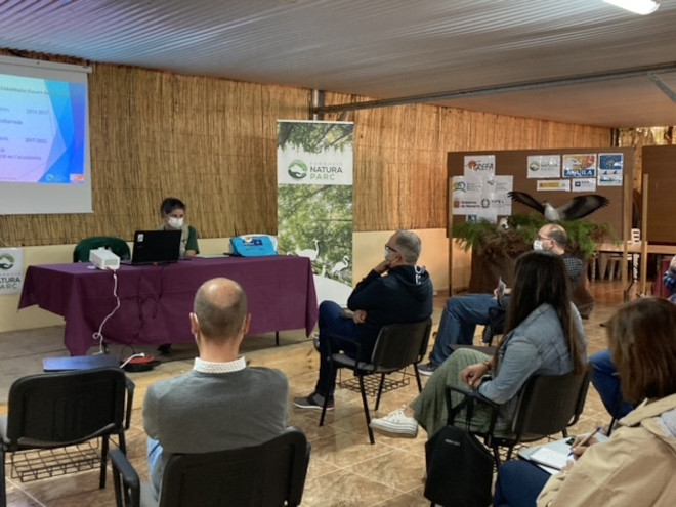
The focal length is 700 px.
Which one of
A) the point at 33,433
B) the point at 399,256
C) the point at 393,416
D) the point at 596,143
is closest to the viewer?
the point at 33,433

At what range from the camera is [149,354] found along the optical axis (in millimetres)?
5367

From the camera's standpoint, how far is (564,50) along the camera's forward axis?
5980mm

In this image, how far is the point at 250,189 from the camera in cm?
784

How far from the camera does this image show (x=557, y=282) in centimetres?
283

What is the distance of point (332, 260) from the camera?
294 inches

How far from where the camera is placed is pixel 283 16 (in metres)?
4.81

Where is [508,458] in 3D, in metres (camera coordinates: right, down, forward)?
(0.73, 0.87, 2.99)

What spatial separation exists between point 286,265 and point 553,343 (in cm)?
299

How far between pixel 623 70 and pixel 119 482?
5.41m

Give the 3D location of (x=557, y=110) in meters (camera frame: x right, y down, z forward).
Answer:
(3.25, -2.12, 10.38)

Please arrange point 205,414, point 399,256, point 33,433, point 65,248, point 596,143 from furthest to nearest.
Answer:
point 596,143, point 65,248, point 399,256, point 33,433, point 205,414

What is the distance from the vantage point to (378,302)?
3965 mm

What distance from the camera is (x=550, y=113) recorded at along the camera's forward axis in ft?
35.5

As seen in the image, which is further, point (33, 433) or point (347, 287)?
point (347, 287)

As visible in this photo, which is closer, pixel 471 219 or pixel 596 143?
pixel 471 219

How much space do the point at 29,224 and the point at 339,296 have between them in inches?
123

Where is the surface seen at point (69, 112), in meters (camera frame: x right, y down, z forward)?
(-2.44, -1.28, 6.36)

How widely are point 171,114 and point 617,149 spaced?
478cm

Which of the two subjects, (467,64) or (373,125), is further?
(373,125)

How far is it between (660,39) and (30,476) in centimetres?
532

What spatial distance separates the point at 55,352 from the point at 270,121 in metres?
3.81

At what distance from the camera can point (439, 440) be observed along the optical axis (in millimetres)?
2803
